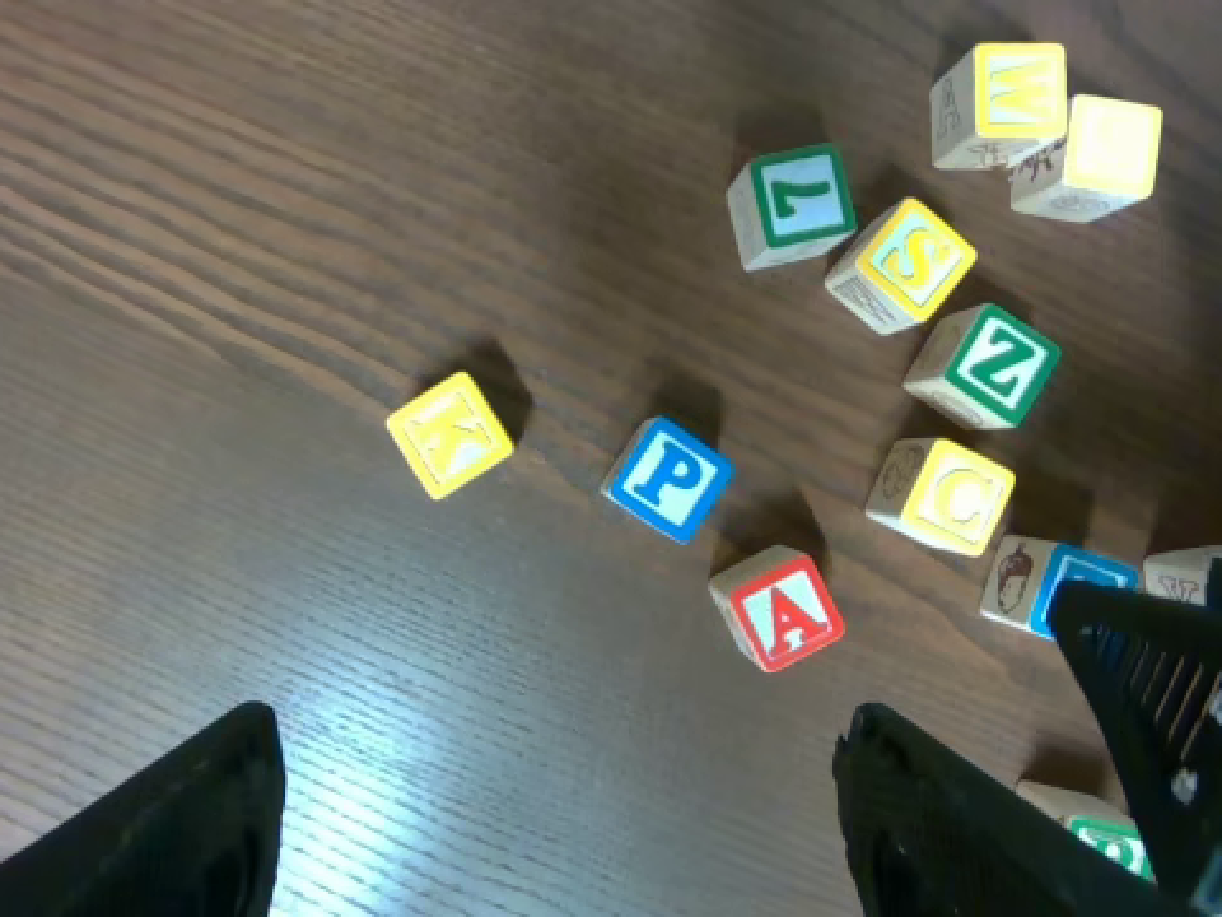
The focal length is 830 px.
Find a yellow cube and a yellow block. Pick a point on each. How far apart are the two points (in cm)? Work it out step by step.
Yellow cube: at (449, 431), depth ≈ 25.8 cm
Yellow block: at (917, 258), depth ≈ 26.3 cm
Difference across the image ≈ 15.9 cm
Depth difference = 26.3 - 25.8 = 0.5 cm
Straight-line distance = sqrt(difference across the image^2 + depth difference^2) = sqrt(15.9^2 + 0.5^2) = 15.9 cm
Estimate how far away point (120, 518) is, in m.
0.285
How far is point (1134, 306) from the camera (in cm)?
29.6
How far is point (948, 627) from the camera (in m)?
0.294
